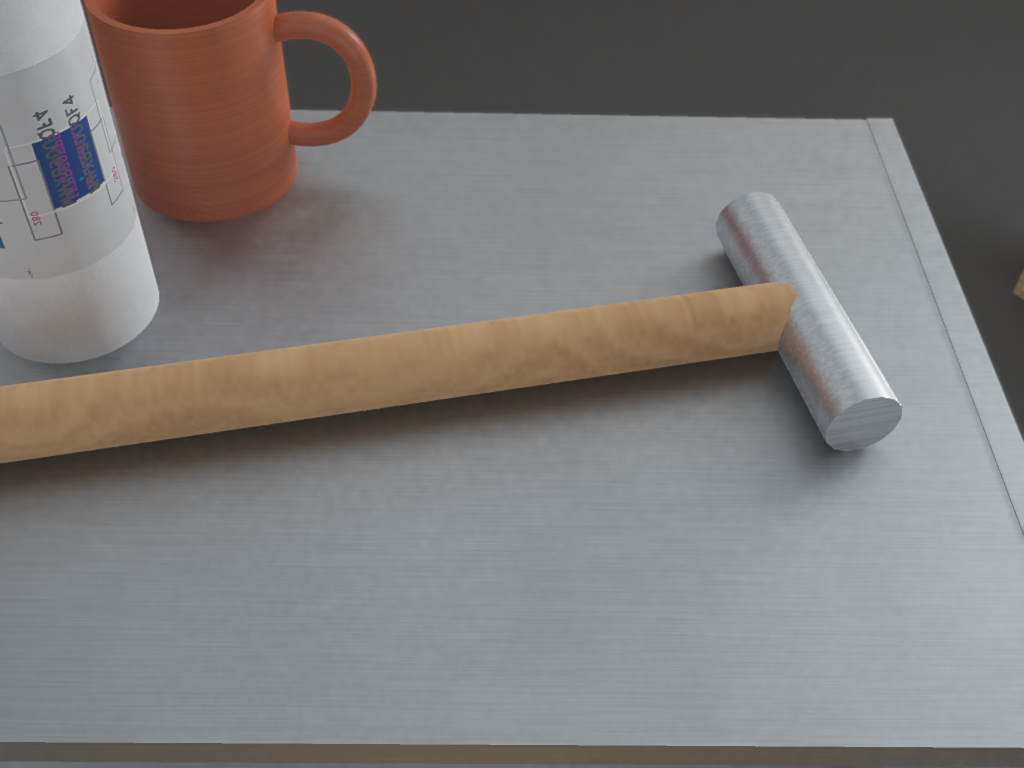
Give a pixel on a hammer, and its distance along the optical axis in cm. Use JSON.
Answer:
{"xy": [491, 359], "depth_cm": 38.7}

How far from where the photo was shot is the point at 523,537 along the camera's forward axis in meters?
0.363

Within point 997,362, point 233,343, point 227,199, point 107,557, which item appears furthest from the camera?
point 997,362

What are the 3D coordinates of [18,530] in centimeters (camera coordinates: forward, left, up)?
(36.1, 15.5, -4.6)

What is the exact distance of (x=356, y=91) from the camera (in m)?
0.455

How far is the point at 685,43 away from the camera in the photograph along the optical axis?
8.690ft

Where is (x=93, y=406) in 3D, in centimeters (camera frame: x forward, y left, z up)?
(36.6, 13.3, -0.7)

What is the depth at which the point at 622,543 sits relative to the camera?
0.363 metres

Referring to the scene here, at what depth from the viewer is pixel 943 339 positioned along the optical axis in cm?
42.9

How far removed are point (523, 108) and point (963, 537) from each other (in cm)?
218.3

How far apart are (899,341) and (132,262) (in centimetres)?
28.1

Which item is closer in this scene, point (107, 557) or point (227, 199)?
point (107, 557)

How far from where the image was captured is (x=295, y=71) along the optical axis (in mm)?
2529

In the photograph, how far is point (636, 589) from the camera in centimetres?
35.1

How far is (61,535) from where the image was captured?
36.0 centimetres

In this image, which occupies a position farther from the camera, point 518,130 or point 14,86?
point 518,130

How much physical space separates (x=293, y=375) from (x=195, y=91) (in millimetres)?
123

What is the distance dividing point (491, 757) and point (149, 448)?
0.511 feet
